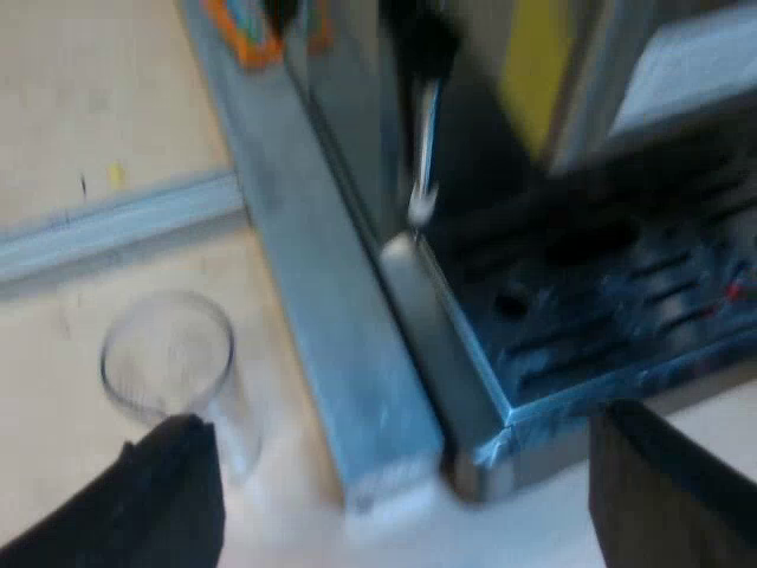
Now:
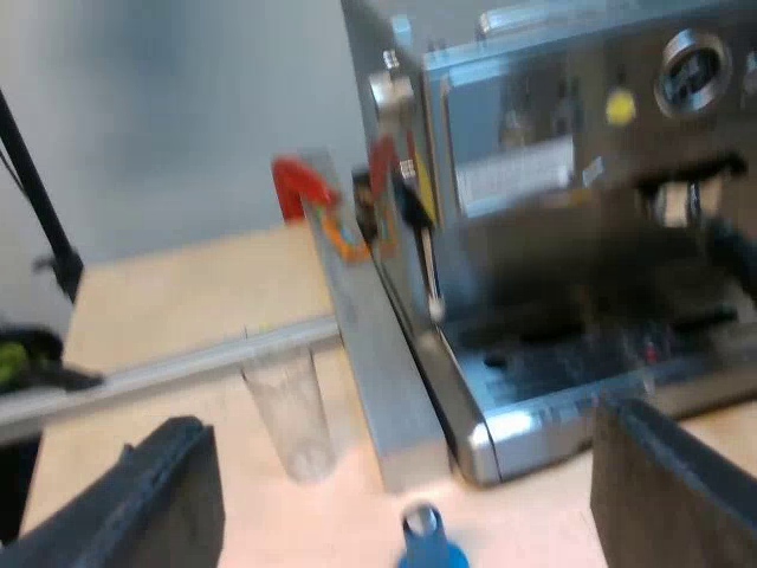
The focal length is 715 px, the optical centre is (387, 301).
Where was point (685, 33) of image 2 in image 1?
out of view
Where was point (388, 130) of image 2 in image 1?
out of view
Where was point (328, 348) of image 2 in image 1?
[225, 229]
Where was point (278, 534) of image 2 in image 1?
out of view
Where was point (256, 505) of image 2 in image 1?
hidden
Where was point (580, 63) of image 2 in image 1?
out of view
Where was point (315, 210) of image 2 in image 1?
out of view
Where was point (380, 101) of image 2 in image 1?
out of view
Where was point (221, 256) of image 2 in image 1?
[27, 39]
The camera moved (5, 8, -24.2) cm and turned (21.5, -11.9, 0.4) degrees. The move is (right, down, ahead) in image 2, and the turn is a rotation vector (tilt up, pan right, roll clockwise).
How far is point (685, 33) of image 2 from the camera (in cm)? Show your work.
Same point in image 1: out of view, so can't triangulate
Depth ≈ 38.3 cm
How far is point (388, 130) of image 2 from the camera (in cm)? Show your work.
Same point in image 1: out of view, so can't triangulate
Depth ≈ 47.2 cm
